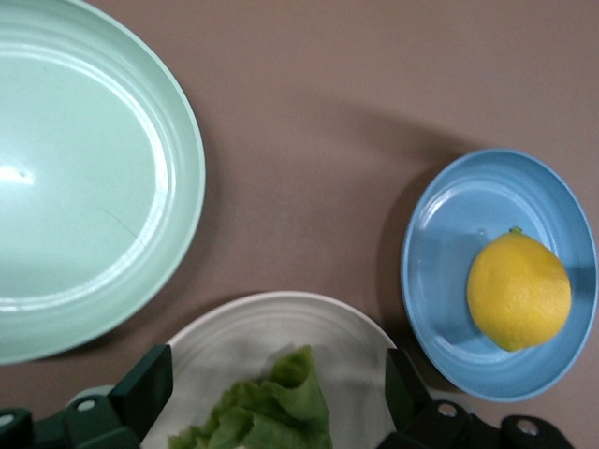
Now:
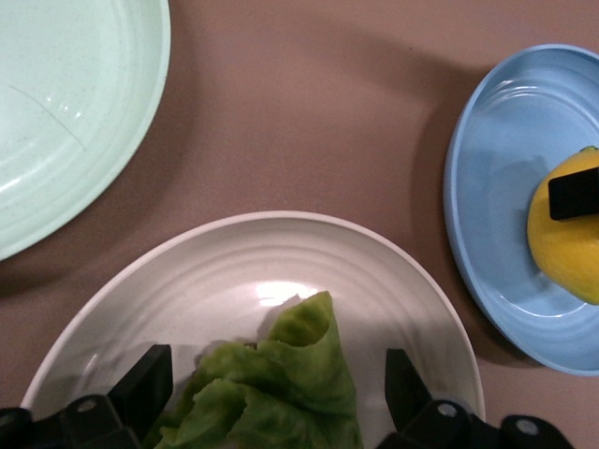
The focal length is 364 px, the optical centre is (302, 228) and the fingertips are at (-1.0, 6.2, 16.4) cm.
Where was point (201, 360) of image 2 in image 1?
[223, 392]
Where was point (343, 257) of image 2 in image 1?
[323, 317]
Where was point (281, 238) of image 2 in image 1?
[278, 305]
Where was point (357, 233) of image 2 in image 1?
[332, 304]
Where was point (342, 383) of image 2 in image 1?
[318, 410]
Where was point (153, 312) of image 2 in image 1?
[190, 358]
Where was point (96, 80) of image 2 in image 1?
[152, 198]
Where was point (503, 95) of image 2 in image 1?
[454, 183]
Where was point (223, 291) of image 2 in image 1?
[237, 341]
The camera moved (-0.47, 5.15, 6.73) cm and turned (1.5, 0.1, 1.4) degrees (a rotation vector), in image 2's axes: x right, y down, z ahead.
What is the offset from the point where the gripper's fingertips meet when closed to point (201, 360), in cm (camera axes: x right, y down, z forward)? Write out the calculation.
Match in image 1: (223, 392)
Lens distortion: small
Without the rotation = (223, 392) rotated by (-1.5, -0.1, -1.4) degrees = (226, 406)
Parallax in y = 406 − 360 = 46 px
Pixels from centre = 406 − 228 = 178 px
Depth = (focal length × move down − pixels from centre × move ahead) ÷ parallax = (364 × 5.15 − 178 × 6.73) ÷ 46 = (1874.6 − 1197.94) ÷ 46 = 676.66 ÷ 46 = 14.7 cm
Right of the camera = (x − centre x) × depth ÷ focal length = (201 − 302) × 14.7 ÷ 364 = -4.1 cm
Down from the camera = (y − centre y) × depth ÷ focal length = (360 − 228) × 14.7 ÷ 364 = 5.3 cm
Offset = (right, down, depth) − fingertips = (-4.1, 5.3, 14.7) − (-1.0, 6.2, 16.4) = (-3.1, -0.9, -1.7) cm
Would closing now pinch that exact spot? maybe
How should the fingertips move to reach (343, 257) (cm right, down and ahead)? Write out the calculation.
Match in image 1: (323, 317)
Lens distortion: small
Without the rotation = (323, 317) rotated by (-1.5, -0.1, -1.4) degrees = (325, 327)
Parallax in y = 327 − 257 = 70 px
Pixels from centre = 327 − 228 = 99 px
Depth = (focal length × move down − pixels from centre × move ahead) ÷ parallax = (364 × 5.15 − 99 × 6.73) ÷ 70 = (1874.6 − 666.27) ÷ 70 = 1208.33 ÷ 70 = 17.3 cm
Right of the camera = (x − centre x) × depth ÷ focal length = (343 − 302) × 17.3 ÷ 364 = 1.9 cm
Down from the camera = (y − centre y) × depth ÷ focal length = (257 − 228) × 17.3 ÷ 364 = 1.4 cm
Offset = (right, down, depth) − fingertips = (1.9, 1.4, 17.3) − (-1.0, 6.2, 16.4) = (2.9, -4.8, 0.9) cm
Would closing now pinch that exact spot? no
